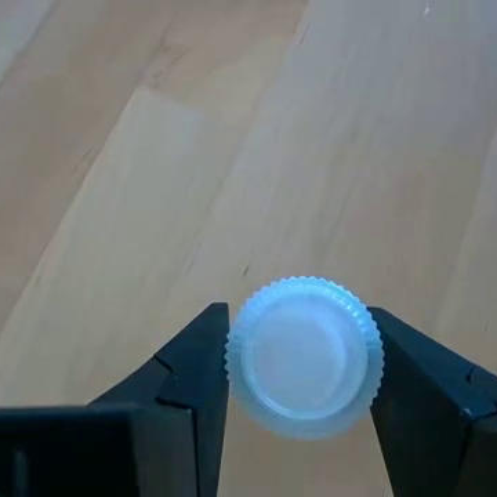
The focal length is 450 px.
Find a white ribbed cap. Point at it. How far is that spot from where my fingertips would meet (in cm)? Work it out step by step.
Where the fingertips would meet: pixel (305, 331), depth ≈ 11.0 cm
White ribbed cap: pixel (304, 345), depth ≈ 8.9 cm
Ahead = object depth - fingertip depth = 8.9 - 11.0 = -2.1 cm
Right of the fingertips ≈ -0.2 cm
Down from the fingertips ≈ -0.1 cm
Straight-line distance = √(ahead² + right² + down²) = √((-2.1)² + (-0.2)² + (-0.1)²) = 2.1 cm
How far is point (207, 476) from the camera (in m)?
0.070
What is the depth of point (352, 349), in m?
0.089
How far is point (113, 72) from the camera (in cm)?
17.8
